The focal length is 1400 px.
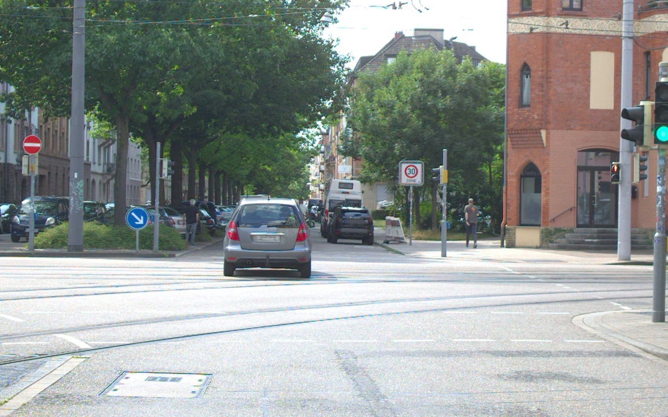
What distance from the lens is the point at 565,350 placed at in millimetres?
15085

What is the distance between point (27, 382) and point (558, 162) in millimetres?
40117

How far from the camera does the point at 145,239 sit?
45.9m

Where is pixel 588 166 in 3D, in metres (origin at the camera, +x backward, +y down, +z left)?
(-49.85, -1.47, -9.03)

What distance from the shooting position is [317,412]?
10019mm

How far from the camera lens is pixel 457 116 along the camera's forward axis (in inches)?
2939

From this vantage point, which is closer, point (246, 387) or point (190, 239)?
point (246, 387)

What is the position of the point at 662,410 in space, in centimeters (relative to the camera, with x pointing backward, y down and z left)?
(-1081, 155, -253)

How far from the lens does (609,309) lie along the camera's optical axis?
2106 centimetres

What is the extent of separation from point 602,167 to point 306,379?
130 ft

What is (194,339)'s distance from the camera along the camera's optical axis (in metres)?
14.9

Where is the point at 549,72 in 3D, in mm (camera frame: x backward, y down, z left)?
(-49672, -4789, -7638)

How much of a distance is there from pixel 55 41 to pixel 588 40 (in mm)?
18593

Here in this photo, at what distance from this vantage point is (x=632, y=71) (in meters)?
50.2

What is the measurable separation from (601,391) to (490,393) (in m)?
1.04

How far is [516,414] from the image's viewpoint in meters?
10.3

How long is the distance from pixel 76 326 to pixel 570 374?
6.03m

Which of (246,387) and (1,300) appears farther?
(1,300)

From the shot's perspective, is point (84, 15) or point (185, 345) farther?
point (84, 15)

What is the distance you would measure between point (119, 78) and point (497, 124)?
96.5 feet

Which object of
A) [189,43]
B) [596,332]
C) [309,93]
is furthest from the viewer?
[309,93]

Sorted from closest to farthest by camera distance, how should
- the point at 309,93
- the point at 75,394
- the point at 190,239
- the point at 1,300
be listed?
the point at 75,394 → the point at 1,300 → the point at 190,239 → the point at 309,93

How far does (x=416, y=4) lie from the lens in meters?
27.8
